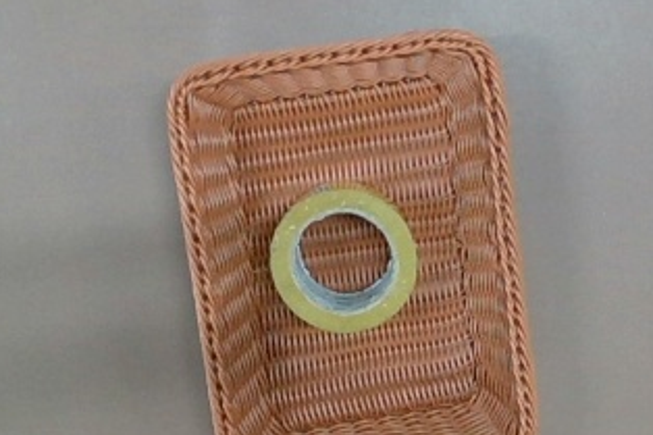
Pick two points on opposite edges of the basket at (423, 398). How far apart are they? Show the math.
Actual span ≈ 24.4 cm
Edge pixels: (195, 290), (518, 245)
Apparent span = √((518 - 195)² + (290 - 245)²) = 326 px
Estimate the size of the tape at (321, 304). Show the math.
Actual span ≈ 11.1 cm
Edge pixels: (271, 260), (416, 260)
Apparent span = 416 - 271 = 145 px
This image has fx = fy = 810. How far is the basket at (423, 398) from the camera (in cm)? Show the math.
Depth = focal length · actual span / apparent span = 810 · 24.4 / 326 = 60.6 cm
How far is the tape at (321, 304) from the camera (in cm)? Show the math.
Depth = focal length · actual span / apparent span = 810 · 11.1 / 145 = 62.0 cm
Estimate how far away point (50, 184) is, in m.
0.654
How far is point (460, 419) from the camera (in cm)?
65.9
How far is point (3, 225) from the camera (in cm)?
65.8
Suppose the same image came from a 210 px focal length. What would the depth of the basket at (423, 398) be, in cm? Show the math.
Depth = focal length · actual span / apparent span = 210 · 24.4 / 326 = 15.7 cm
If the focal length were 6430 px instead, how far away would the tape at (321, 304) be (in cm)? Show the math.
Depth = focal length · actual span / apparent span = 6430 · 11.1 / 145 = 492.2 cm
